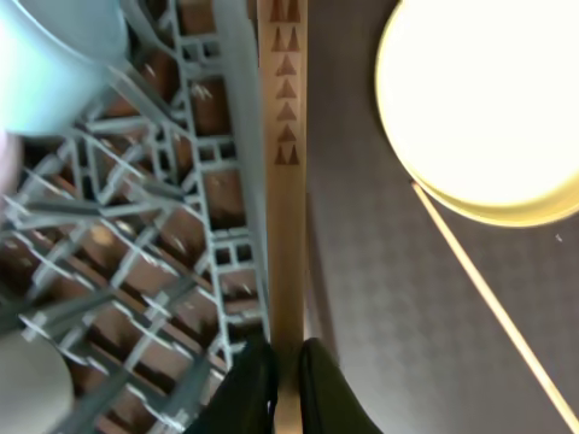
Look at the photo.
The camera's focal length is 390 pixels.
distance from camera to the chopstick near [286, 181]? -> 73 mm
Does the spot at pixel [273, 95] lie beyond 30 mm of the camera? (Y/N) -> Y
Find the depth of the spot at pixel [233, 293]. -> 258 mm
100 mm: is the spot at pixel [361, 254] farther than that from the camera? (Y/N) -> Y
